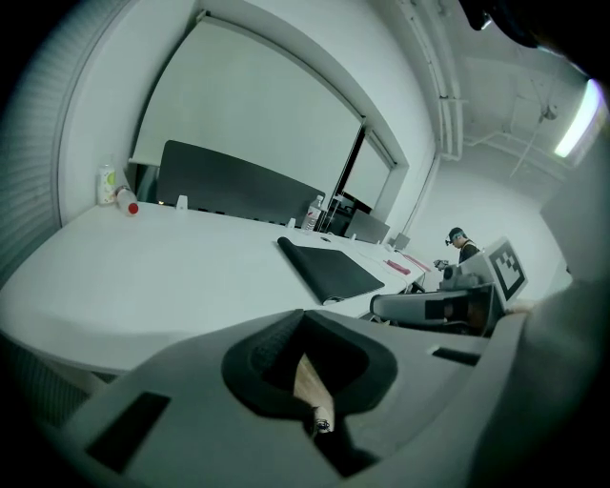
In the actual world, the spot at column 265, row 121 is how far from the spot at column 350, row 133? about 66.7 centimetres
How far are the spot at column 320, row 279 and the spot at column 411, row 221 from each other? about 275.0 centimetres
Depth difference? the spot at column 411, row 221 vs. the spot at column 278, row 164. about 150.4 centimetres
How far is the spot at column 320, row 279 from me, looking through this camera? about 37.4 centimetres
